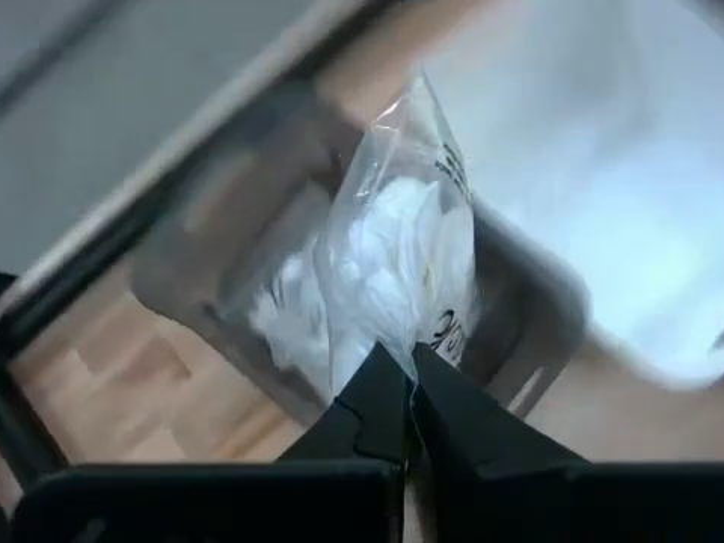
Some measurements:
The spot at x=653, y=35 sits 12.3 inches from the camera.
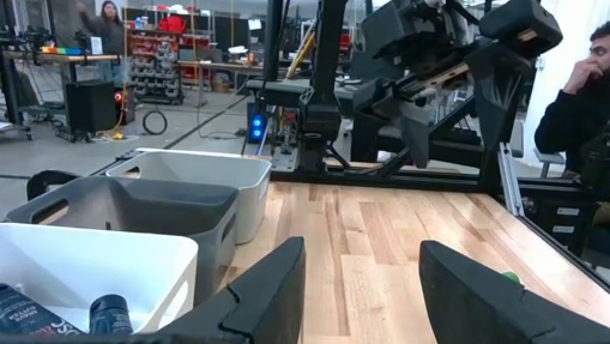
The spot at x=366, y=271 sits 18.4 inches from the camera.
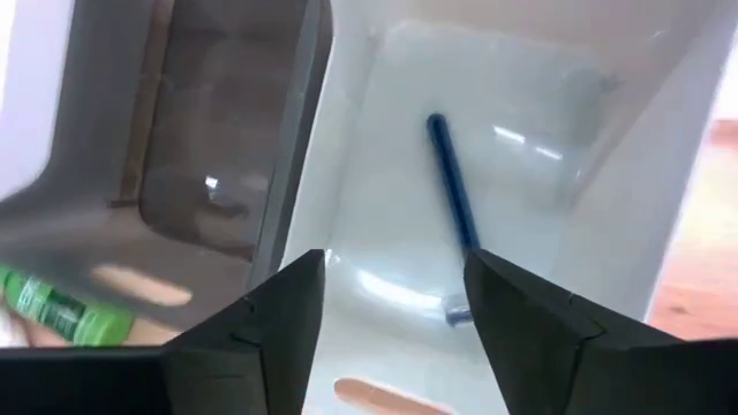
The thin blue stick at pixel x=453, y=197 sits 8.0 inches from the camera.
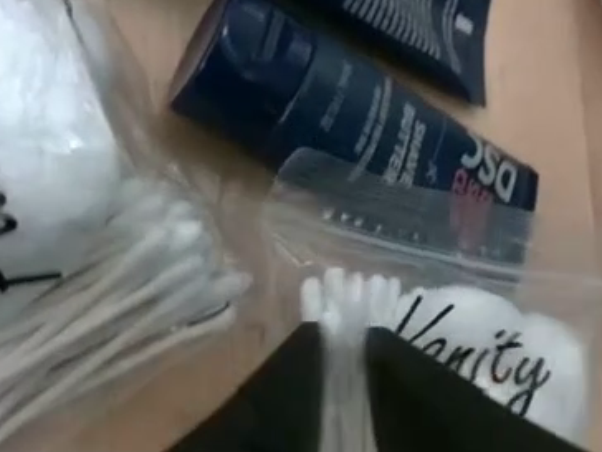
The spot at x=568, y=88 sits 6.7 inches from the camera.
